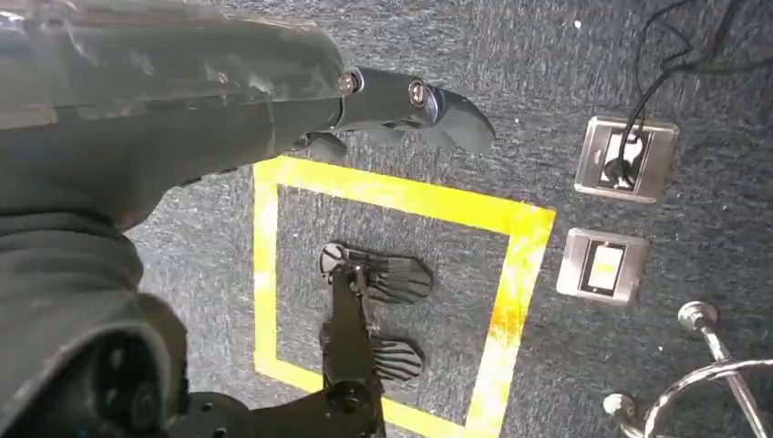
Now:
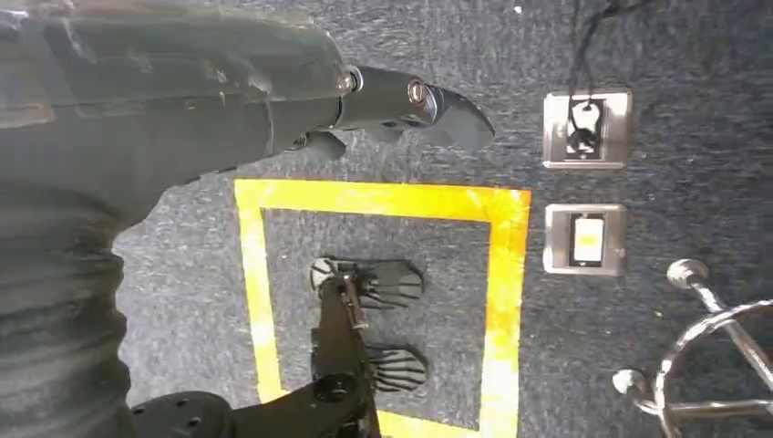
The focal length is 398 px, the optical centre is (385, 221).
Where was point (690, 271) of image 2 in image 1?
[700, 314]
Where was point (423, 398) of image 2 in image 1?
[414, 388]
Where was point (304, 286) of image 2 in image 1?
[312, 266]
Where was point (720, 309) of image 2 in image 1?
[724, 358]
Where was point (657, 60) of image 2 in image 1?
[712, 101]
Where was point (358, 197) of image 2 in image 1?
[379, 189]
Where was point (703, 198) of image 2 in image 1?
[728, 246]
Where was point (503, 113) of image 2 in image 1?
[542, 129]
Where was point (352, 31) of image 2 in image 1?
[397, 18]
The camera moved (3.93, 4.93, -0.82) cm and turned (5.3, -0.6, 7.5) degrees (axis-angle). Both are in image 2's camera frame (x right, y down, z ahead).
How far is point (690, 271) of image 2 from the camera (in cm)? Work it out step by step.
Same point in image 1: (700, 314)
Lens distortion: small
Without the rotation = (700, 314) rotated by (-5.3, 0.6, -7.5) degrees = (726, 311)
Disparity in y = 311 - 271 = 40 px
Pixels from centre = 311 - 221 = 90 px
Depth = (focal length * move down - pixels from centre * move ahead) / disparity = (398 * 4.93 - 90 * (-0.82)) / 40 = (1962.14 - (-73.8)) / 40 = 2035.94 / 40 = 50.9 cm
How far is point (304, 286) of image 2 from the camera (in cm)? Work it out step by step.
Same point in image 1: (312, 266)
Lens distortion: small
Without the rotation = (312, 266) rotated by (-5.3, 0.6, -7.5) degrees = (324, 313)
Disparity in y = 313 - 286 = 27 px
Pixels from centre = 313 - 221 = 92 px
Depth = (focal length * move down - pixels from centre * move ahead) / disparity = (398 * 4.93 - 92 * (-0.82)) / 27 = (1962.14 - (-75.44)) / 27 = 2037.58 / 27 = 75.5 cm
